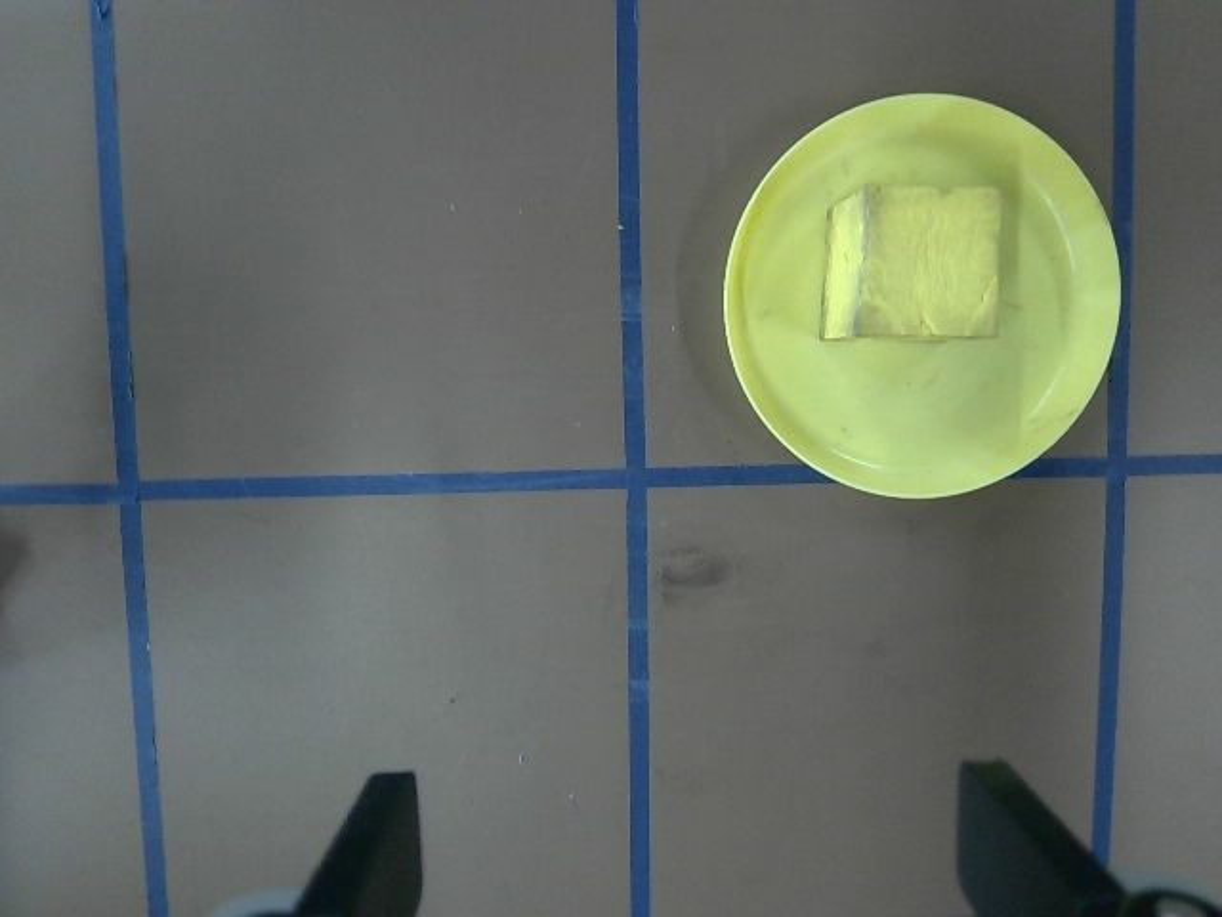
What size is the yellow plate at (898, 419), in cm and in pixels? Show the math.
Actual span ≈ 18.4 cm
Edges: (779, 437), (1064, 152)
Span in pixels = sqrt((1064 - 779)^2 + (437 - 152)^2) = 403 px
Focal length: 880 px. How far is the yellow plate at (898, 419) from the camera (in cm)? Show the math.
Distance from the camera = focal length * actual span / span in pixels = 880 * 18.4 / 403 = 40.2 cm
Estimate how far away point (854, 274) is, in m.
0.37
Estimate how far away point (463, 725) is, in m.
0.44
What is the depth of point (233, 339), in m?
0.42
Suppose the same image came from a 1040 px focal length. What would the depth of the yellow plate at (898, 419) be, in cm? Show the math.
Distance from the camera = focal length * actual span / span in pixels = 1040 * 18.4 / 403 = 47.5 cm
